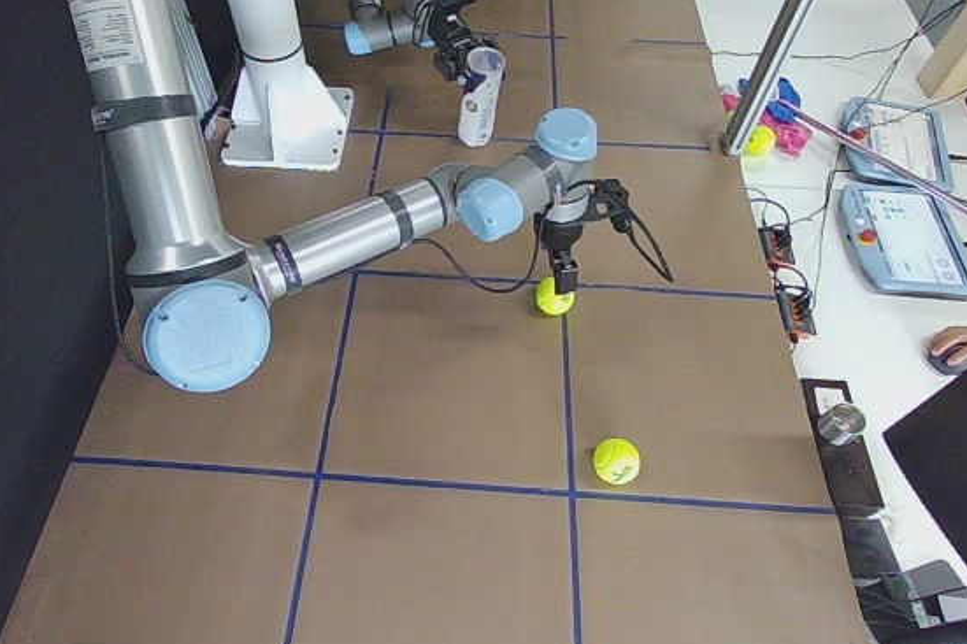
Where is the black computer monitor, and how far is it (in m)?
(948, 453), 0.897 m
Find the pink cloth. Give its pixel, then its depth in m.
(794, 137), 1.602 m
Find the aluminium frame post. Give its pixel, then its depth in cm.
(764, 81), 128.2 cm
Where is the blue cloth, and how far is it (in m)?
(788, 95), 1.698 m
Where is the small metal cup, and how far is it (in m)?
(838, 423), 1.079 m
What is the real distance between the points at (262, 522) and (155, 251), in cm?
53.1
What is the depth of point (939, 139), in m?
1.602
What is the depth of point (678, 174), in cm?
140.8
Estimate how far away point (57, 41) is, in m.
1.033
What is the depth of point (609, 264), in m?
1.263
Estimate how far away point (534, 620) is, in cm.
90.5
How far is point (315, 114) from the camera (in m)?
1.423
